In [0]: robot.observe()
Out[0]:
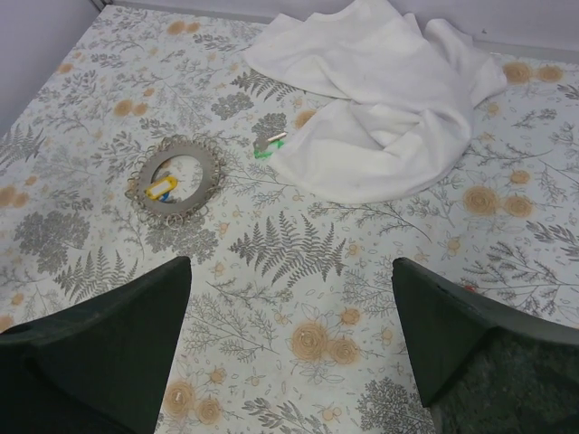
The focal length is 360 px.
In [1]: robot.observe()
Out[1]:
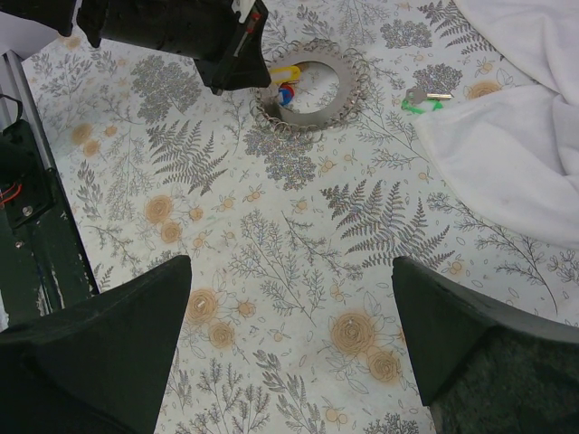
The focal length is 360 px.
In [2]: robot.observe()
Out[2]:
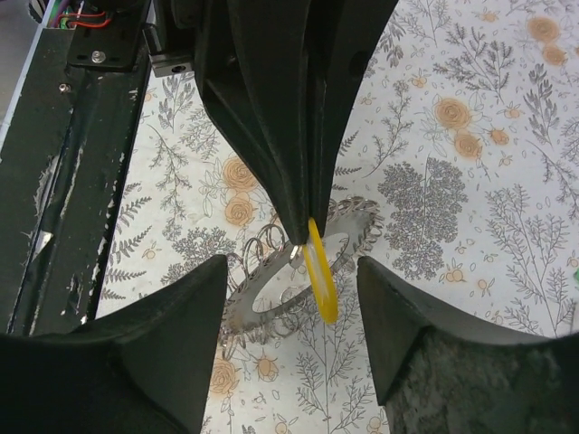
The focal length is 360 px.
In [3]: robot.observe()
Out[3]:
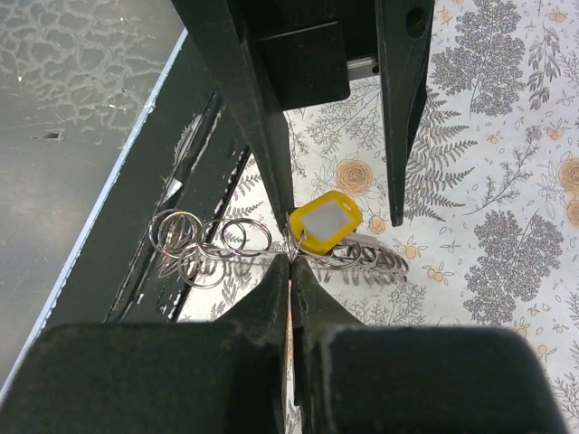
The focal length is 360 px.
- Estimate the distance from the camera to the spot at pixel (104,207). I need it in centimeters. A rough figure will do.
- Approx. 38cm
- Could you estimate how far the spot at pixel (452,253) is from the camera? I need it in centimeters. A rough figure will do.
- Approx. 36cm
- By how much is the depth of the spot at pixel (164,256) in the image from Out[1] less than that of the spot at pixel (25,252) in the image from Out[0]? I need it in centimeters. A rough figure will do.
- 13cm
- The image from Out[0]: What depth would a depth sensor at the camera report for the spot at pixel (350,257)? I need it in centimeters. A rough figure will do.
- Approx. 44cm
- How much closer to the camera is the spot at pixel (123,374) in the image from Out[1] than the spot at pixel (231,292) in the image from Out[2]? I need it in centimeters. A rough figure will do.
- 22cm
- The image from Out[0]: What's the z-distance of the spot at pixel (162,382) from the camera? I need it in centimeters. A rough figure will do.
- Approx. 12cm
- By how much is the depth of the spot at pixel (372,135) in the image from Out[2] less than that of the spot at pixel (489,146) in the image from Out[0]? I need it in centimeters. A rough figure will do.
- 7cm
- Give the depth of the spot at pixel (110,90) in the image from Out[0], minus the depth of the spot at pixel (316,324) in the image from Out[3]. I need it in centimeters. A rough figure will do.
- 60cm
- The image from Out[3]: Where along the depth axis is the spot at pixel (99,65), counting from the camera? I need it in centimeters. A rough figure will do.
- Approx. 41cm
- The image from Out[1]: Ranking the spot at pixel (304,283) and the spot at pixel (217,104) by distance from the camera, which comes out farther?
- The spot at pixel (217,104)
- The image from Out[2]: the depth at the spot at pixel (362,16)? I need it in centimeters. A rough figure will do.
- Approx. 10cm
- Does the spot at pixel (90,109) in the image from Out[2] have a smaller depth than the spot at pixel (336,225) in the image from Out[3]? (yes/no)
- No
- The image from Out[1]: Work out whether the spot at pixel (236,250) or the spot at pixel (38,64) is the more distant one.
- The spot at pixel (38,64)
